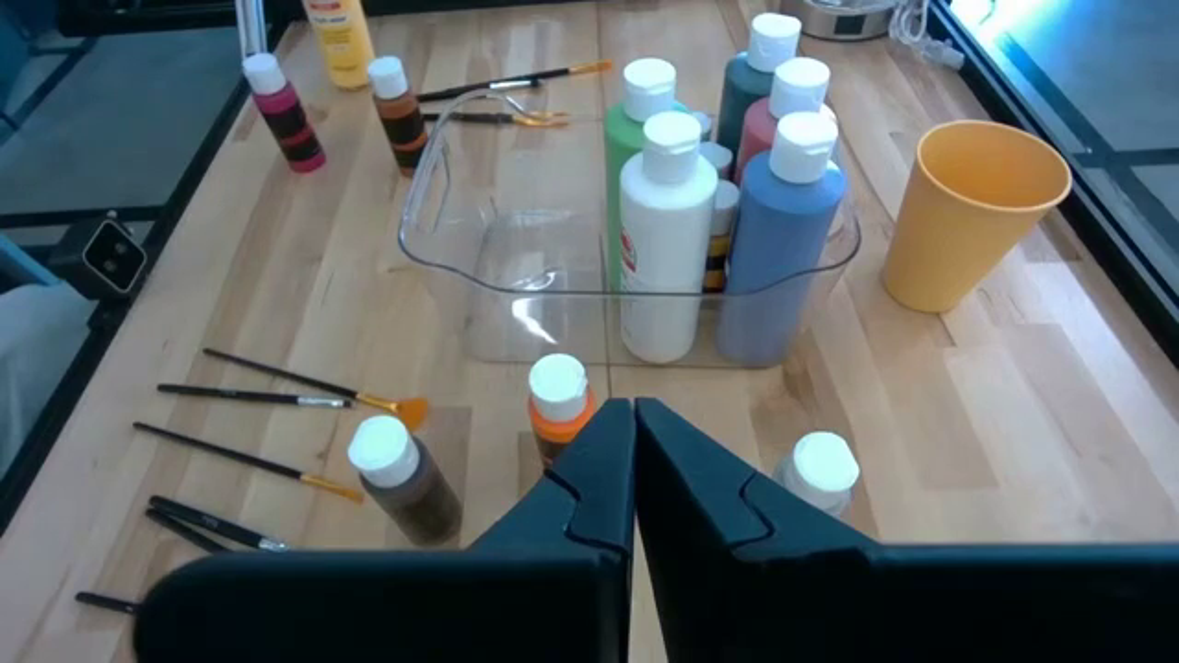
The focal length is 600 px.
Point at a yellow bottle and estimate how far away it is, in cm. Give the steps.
Location: (345, 43)
Edge pixels: (322, 48), (367, 32)
Span in pixels = sqrt((367 - 322)^2 + (48 - 32)^2) = 48 px
Actual span ≈ 4.7 cm
Depth = focal length * actual span / span in pixels = 600 * 4.7 / 48 = 58.8 cm
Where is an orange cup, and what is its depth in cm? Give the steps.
Location: (992, 175)
Edge pixels: (916, 164), (1003, 252)
Span in pixels = sqrt((1003 - 916)^2 + (252 - 164)^2) = 124 px
Actual span ≈ 7.4 cm
Depth = focal length * actual span / span in pixels = 600 * 7.4 / 124 = 35.8 cm
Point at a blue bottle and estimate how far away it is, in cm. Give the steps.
Location: (793, 183)
Edge pixels: (738, 224), (820, 252)
Span in pixels = sqrt((820 - 738)^2 + (252 - 224)^2) = 87 px
Actual span ≈ 4.3 cm
Depth = focal length * actual span / span in pixels = 600 * 4.3 / 87 = 29.7 cm
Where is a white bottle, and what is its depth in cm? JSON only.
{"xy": [669, 175], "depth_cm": 28.0}
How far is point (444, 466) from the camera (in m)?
0.362
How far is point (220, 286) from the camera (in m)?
0.460
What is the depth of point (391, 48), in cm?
66.5
